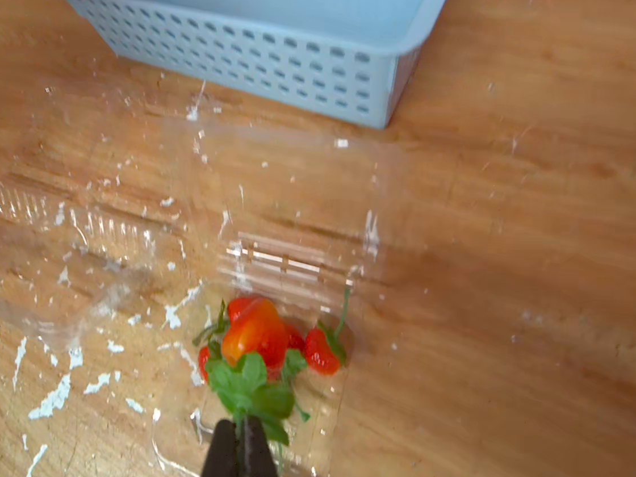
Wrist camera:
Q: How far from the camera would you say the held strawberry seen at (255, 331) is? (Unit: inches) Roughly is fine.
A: The held strawberry seen at (255, 331) sits about 8 in away.
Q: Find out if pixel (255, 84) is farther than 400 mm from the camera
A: no
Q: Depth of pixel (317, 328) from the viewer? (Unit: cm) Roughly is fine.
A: Around 23 cm.
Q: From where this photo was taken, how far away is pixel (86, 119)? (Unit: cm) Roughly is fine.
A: I'd say 32 cm.
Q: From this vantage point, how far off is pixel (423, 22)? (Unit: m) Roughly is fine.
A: About 0.22 m.
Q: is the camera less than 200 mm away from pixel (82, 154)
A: no
